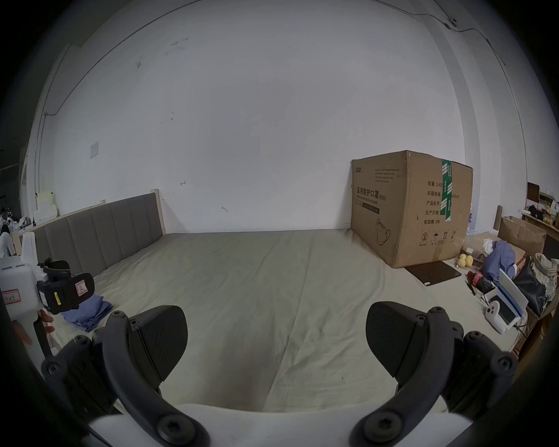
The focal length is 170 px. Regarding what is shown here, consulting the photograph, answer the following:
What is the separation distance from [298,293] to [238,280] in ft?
0.766

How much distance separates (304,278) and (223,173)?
0.906 m

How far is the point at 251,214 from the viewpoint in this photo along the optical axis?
1.209 m

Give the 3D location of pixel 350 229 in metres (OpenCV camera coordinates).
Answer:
(0.516, 0.040, 1.170)

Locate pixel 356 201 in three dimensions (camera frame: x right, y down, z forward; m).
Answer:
(0.521, -0.151, 1.077)

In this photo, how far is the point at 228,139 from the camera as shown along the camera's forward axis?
106.3cm

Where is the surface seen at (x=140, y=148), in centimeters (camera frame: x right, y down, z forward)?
(-122.4, -65.7, 107.4)

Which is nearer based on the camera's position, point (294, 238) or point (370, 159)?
point (370, 159)

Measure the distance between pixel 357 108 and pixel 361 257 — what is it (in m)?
1.010

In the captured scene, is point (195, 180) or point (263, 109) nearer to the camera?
point (263, 109)

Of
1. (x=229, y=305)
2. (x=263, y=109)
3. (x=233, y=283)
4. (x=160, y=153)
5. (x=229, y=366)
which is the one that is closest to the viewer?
(x=229, y=366)

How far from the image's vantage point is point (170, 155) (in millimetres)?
1097

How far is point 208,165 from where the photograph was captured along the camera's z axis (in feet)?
3.672

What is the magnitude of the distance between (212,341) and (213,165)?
1100 millimetres

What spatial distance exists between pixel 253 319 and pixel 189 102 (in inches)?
57.51

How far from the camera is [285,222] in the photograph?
1213 mm

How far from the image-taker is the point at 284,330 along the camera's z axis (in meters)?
0.389

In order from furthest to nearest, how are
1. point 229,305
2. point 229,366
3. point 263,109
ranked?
point 263,109
point 229,305
point 229,366

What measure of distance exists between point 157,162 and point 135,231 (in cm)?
59.6

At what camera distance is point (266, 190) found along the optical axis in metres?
1.157

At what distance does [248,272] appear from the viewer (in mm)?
675

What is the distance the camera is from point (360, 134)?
100.4 cm

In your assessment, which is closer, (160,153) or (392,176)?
(392,176)
